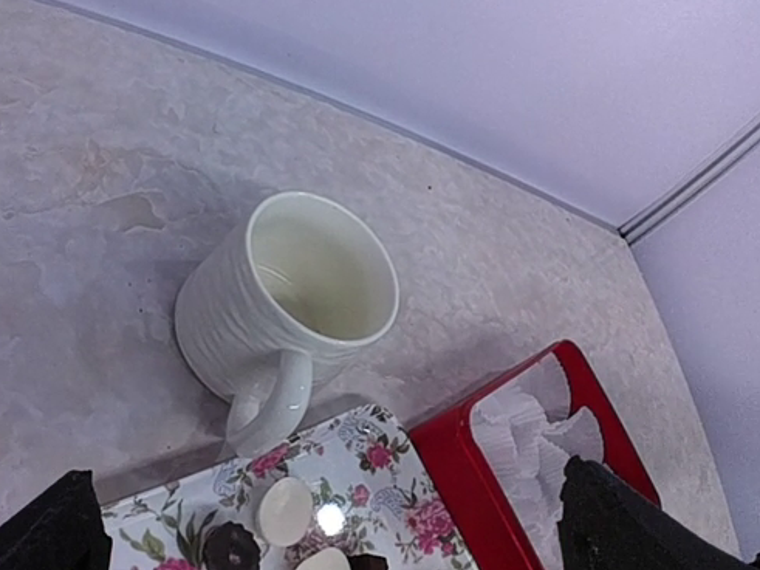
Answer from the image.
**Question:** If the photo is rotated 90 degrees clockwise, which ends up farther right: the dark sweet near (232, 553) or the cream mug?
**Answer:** The cream mug

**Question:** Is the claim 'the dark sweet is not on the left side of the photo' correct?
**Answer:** No

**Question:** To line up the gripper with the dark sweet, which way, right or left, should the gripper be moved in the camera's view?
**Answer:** Left

